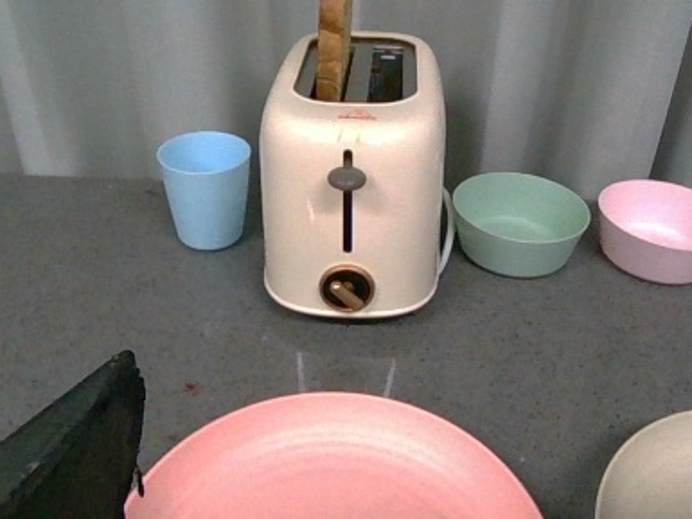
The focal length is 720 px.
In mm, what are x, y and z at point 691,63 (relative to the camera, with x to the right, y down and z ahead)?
(331, -188, 666)

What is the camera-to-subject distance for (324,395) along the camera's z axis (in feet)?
1.49

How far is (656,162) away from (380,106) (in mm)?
386

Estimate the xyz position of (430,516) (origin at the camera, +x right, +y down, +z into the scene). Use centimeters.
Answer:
(4.9, 14.6, 41.4)

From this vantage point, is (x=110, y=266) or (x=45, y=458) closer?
(x=45, y=458)

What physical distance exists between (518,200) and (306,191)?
27.5 cm

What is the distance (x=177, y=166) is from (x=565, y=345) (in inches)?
14.32

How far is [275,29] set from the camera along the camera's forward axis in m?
0.68

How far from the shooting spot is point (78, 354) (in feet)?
1.72

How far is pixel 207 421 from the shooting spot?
1.561 ft

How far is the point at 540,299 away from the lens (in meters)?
0.59

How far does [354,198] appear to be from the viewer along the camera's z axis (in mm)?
484

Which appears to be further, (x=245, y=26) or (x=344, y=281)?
(x=245, y=26)

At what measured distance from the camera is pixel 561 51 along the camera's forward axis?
2.191 ft

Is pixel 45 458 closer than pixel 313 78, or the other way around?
pixel 45 458

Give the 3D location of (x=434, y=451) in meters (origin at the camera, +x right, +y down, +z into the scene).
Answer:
(0.053, 0.115, 0.433)

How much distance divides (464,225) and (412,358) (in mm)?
146

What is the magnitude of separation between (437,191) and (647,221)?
270mm

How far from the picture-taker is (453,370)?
0.52 metres

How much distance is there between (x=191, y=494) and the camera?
41.8 centimetres

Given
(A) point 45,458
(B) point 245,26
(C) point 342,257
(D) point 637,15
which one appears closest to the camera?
(A) point 45,458

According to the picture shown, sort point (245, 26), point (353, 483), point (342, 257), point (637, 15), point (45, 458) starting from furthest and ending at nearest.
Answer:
point (245, 26)
point (637, 15)
point (342, 257)
point (353, 483)
point (45, 458)

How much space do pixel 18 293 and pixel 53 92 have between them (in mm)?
227
